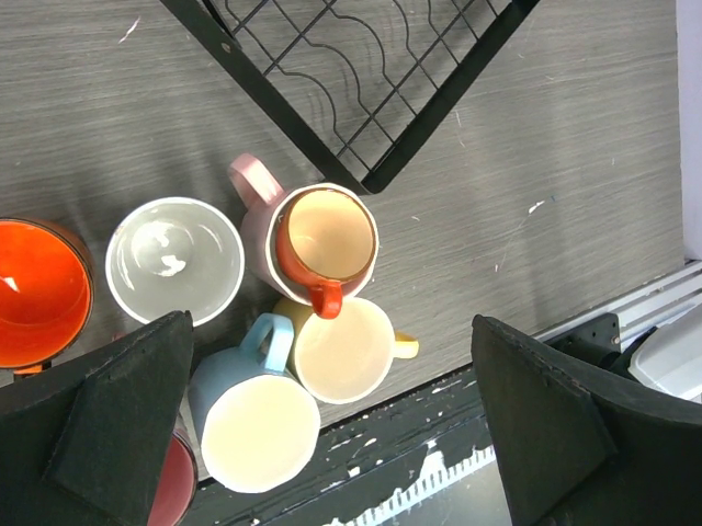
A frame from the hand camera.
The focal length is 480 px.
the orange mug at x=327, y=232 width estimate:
0.063 meters.
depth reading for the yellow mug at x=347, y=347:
0.352 meters.
